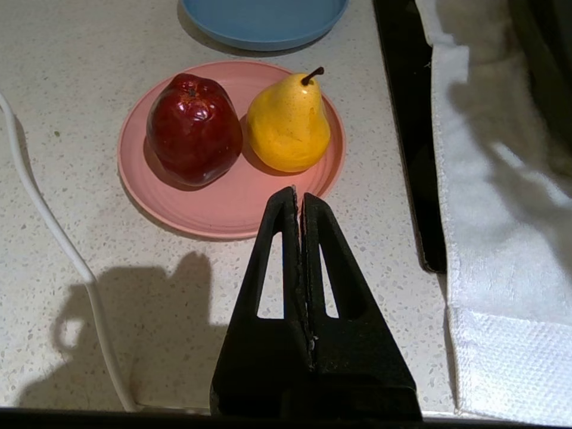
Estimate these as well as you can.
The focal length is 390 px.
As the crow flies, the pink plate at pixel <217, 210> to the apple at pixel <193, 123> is 7.7 cm.
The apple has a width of 6.5 cm.
